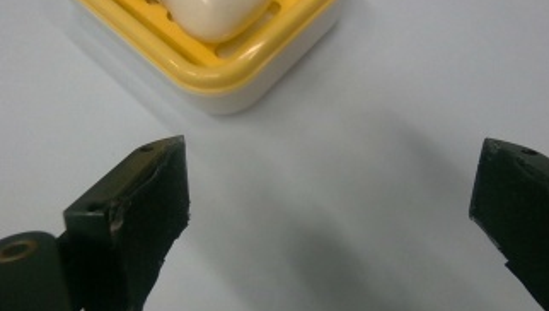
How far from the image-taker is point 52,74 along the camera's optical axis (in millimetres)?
191

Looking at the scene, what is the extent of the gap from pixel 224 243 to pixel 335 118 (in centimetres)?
7.4

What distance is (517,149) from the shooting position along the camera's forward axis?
0.268 ft

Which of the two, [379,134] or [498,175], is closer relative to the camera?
[498,175]

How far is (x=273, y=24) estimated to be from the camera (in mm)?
147

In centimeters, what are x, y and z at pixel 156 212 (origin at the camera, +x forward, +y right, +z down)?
(8.1, -2.5, 1.2)

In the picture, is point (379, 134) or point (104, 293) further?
point (379, 134)

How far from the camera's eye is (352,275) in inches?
5.82

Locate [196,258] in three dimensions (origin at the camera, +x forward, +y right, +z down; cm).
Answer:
(15.4, -3.2, 4.2)

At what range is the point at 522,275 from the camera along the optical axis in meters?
0.078

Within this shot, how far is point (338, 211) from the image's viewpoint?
6.18 inches

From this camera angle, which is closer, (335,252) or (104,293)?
(104,293)

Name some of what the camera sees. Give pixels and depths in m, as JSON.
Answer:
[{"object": "yellow soap dish", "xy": [265, 65], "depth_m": 0.149}]

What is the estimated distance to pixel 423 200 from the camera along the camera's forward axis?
0.512ft

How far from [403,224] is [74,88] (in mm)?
169

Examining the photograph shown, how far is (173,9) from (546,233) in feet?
0.508

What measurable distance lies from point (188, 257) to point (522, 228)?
121 millimetres

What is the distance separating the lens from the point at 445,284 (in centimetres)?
14.4
